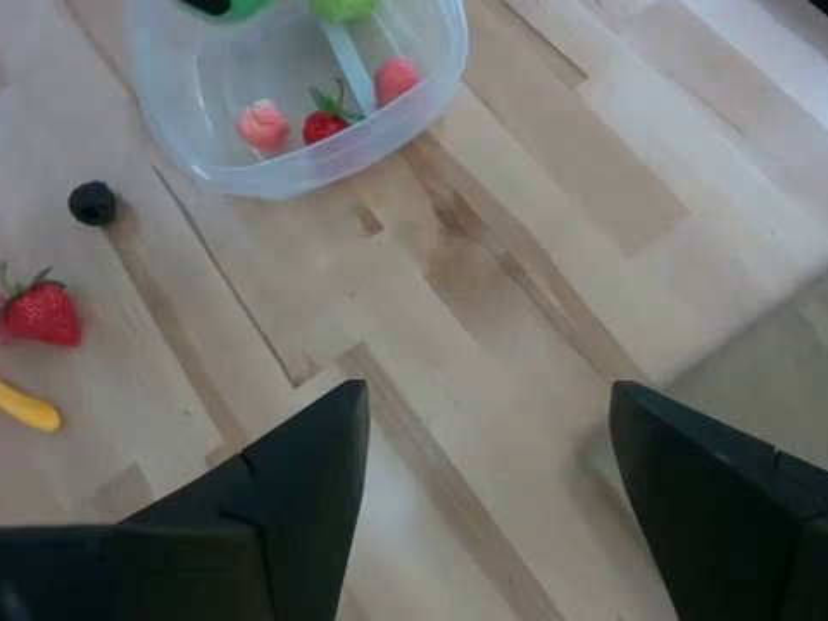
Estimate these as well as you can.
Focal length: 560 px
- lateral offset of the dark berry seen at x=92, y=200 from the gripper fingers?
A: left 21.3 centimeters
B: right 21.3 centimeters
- A: left 21.3 centimeters
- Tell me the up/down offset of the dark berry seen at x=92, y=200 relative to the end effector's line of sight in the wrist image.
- up 0.4 centimeters
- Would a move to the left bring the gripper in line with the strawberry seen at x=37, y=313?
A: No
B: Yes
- B: Yes
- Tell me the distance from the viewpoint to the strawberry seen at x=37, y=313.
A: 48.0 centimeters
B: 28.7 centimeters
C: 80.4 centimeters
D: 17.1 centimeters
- B: 28.7 centimeters
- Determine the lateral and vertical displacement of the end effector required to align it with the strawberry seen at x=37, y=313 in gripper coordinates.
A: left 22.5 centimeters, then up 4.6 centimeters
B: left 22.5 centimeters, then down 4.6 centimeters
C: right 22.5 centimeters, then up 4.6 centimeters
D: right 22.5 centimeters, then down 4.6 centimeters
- B: left 22.5 centimeters, then down 4.6 centimeters
